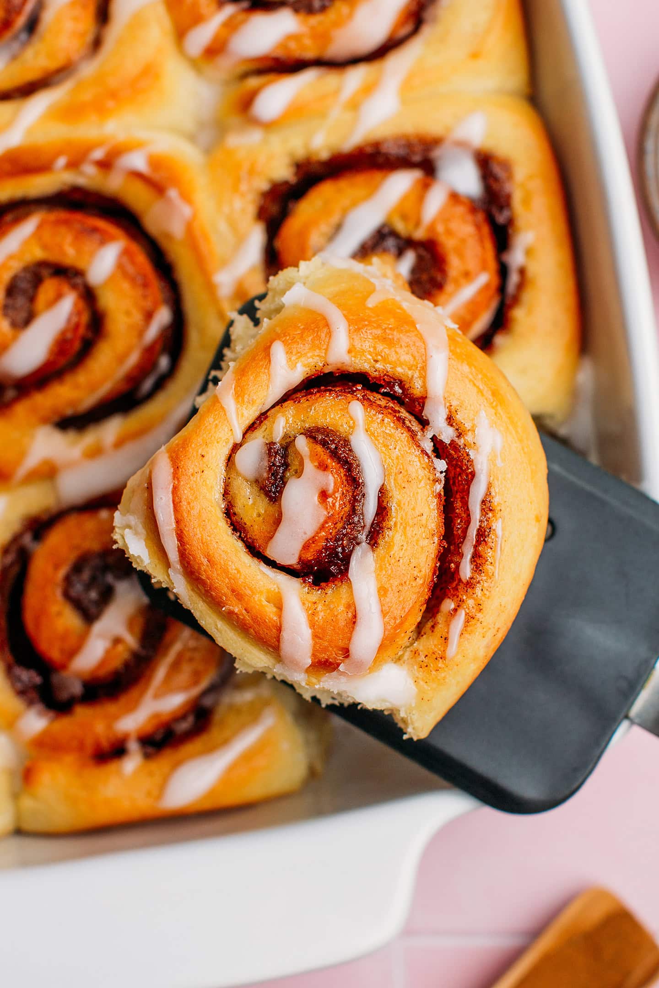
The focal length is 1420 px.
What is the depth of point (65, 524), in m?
0.352
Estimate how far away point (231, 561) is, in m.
0.267
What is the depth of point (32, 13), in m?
0.345
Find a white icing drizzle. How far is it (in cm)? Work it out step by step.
Pixel: (479, 486)
Opposite edges: (463, 579), (483, 411)
Span in pixels = √((483 - 463)² + (579 - 411)²) = 169 px
Real span ≈ 3.3 cm
Distance = focal length · real span / span in pixels = 1420 · 3.3 / 169 = 27.7 cm
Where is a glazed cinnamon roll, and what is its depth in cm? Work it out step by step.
Pixel: (349, 497)
Opposite edges: (313, 264), (412, 734)
Span in pixels = √((412 - 313)² + (734 - 264)²) = 480 px
Real span ≈ 9.2 cm
Distance = focal length · real span / span in pixels = 1420 · 9.2 / 480 = 27.2 cm
